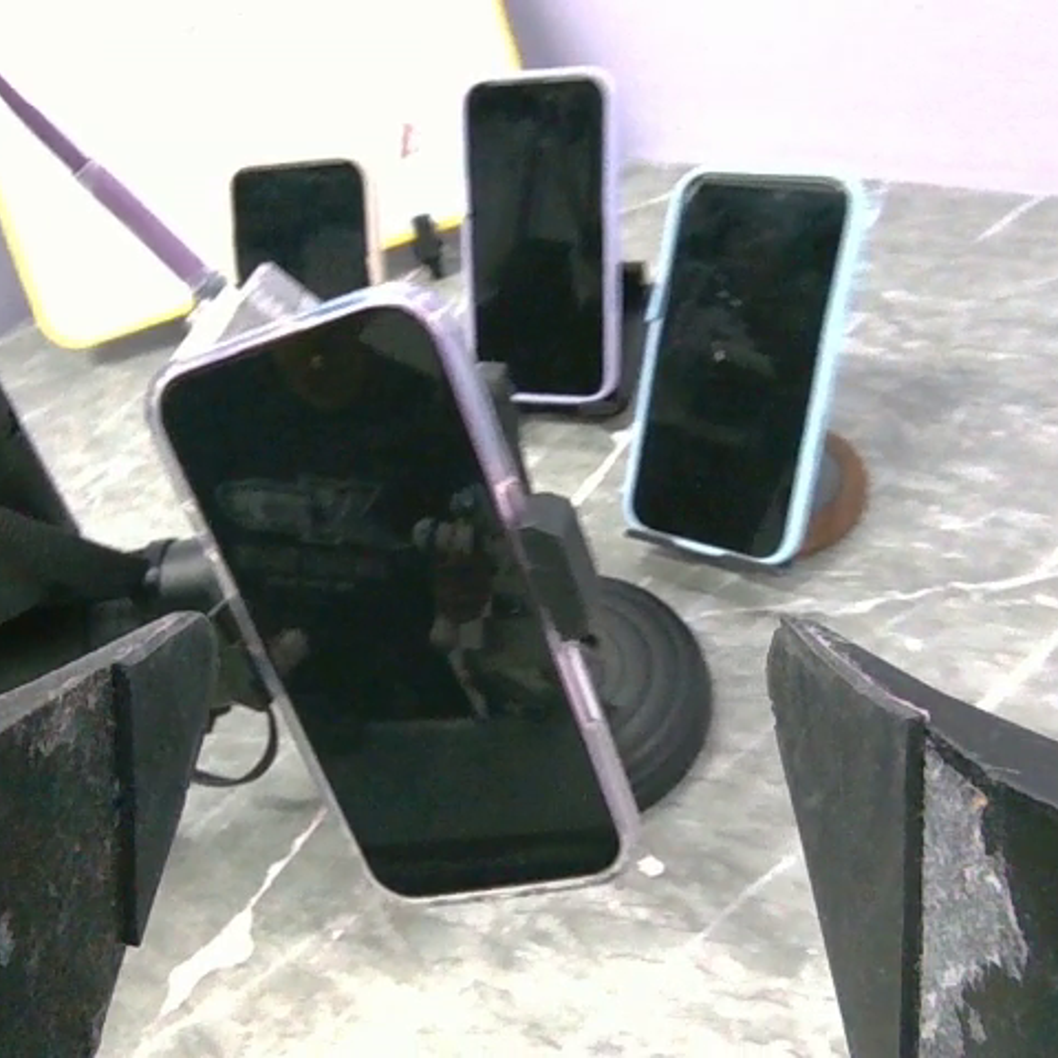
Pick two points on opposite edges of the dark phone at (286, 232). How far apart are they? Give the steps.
True size ~ 6.5 cm
Endpoints: (234, 236), (366, 226)
Size in the image = sqrt((366 - 234)**2 + (236 - 226)**2) = 132 px
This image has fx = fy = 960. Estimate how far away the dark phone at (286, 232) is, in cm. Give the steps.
Depth = focal length * true size / size in the image = 960 * 6.5 / 132 = 47.3 cm
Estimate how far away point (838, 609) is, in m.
0.378
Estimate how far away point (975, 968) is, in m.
0.082
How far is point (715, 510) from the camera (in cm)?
38.7
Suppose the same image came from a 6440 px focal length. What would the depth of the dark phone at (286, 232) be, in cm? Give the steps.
Depth = focal length * true size / size in the image = 6440 * 6.5 / 132 = 317.1 cm
